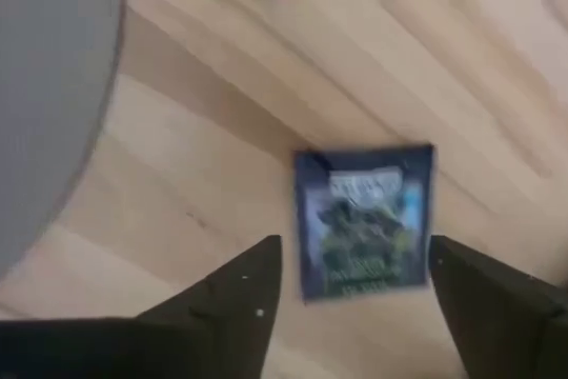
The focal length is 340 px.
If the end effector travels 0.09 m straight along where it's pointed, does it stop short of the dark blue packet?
no
